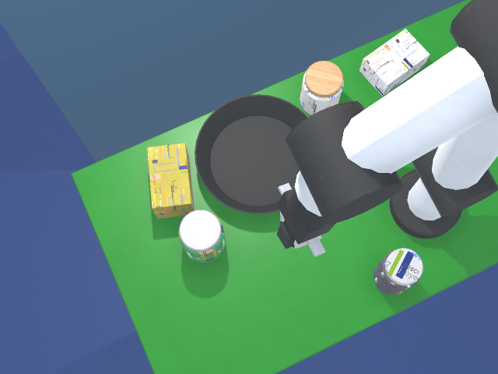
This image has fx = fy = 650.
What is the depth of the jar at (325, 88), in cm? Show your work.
True size ≈ 7.4 cm
Edge pixels: (302, 84), (341, 92)
Size in the image = √((341 − 302)² + (92 − 84)²) = 40 px
Depth = focal length × true size ÷ size in the image = 650 × 7.4 ÷ 40 = 120.2 cm
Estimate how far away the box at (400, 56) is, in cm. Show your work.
True size ≈ 12.1 cm
Edge pixels: (368, 80), (419, 43)
Size in the image = √((419 − 368)² + (80 − 43)²) = 63 px
Depth = focal length × true size ÷ size in the image = 650 × 12.1 ÷ 63 = 124.8 cm
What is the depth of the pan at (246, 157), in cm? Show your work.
True size ≈ 23.4 cm
Edge pixels: (238, 211), (257, 94)
Size in the image = √((257 − 238)² + (211 − 94)²) = 119 px
Depth = focal length × true size ÷ size in the image = 650 × 23.4 ÷ 119 = 127.8 cm
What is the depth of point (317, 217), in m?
0.812
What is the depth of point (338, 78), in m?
1.204
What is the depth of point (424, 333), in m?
2.044
